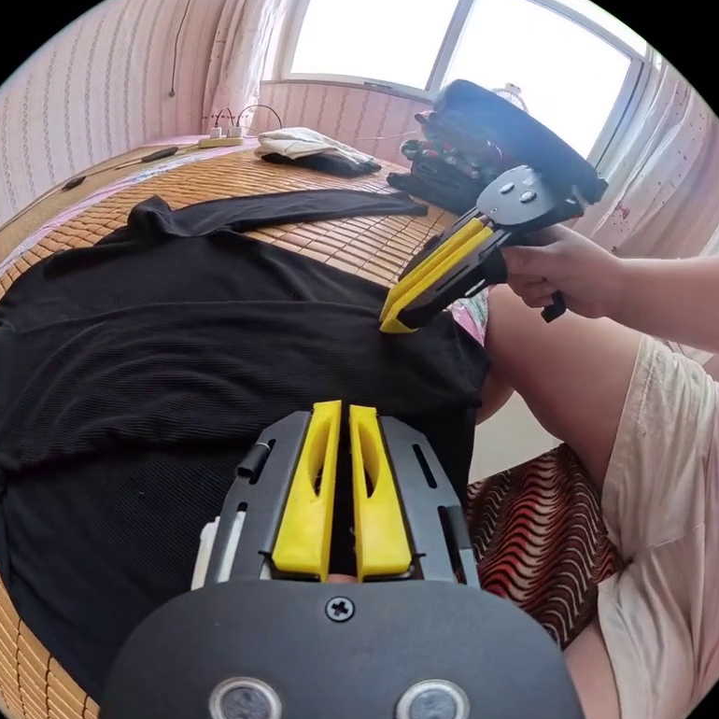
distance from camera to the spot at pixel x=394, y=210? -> Somewhere near 49.3 cm.
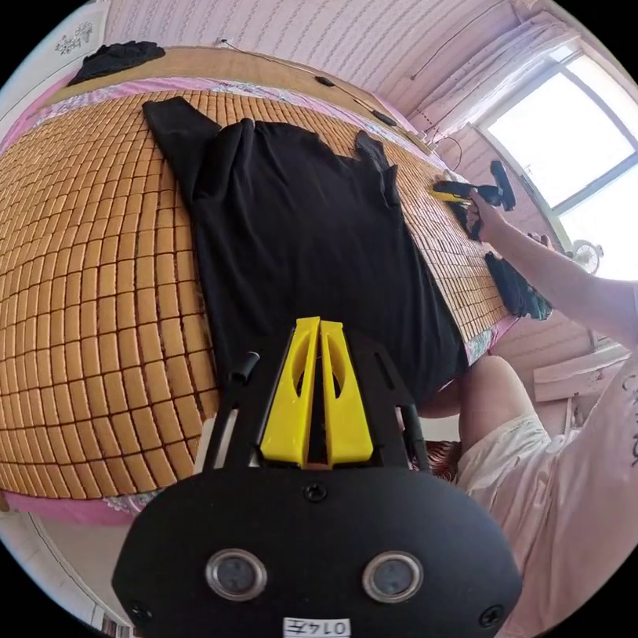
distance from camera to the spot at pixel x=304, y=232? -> Somewhere near 32.0 cm.
